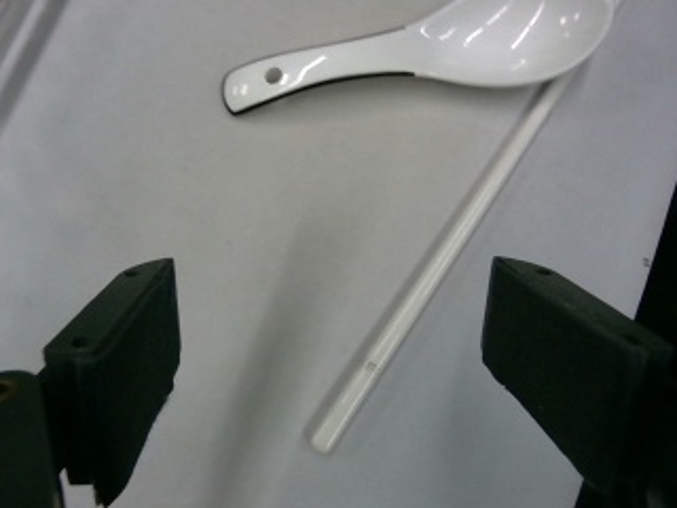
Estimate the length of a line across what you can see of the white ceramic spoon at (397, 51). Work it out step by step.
Actual size ≈ 12.5 cm
Edges: (237, 67), (606, 31)
Size in pixels = √((606 - 237)² + (67 - 31)²) = 371 px
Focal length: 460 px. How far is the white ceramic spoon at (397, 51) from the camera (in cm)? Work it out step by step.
Distance from the camera = focal length × actual size / size in pixels = 460 × 12.5 / 371 = 15.5 cm
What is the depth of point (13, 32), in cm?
17.5
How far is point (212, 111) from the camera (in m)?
0.171
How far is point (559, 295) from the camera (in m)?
0.081
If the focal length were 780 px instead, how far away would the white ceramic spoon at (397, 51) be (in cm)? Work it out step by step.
Distance from the camera = focal length × actual size / size in pixels = 780 × 12.5 / 371 = 26.3 cm
